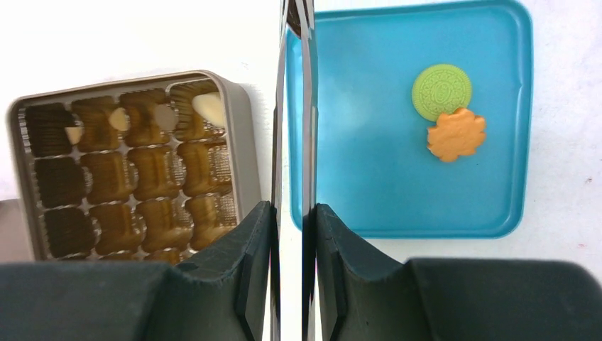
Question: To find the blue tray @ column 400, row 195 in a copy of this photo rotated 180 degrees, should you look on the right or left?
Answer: left

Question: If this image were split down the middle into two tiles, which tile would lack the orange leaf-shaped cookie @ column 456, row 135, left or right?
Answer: left

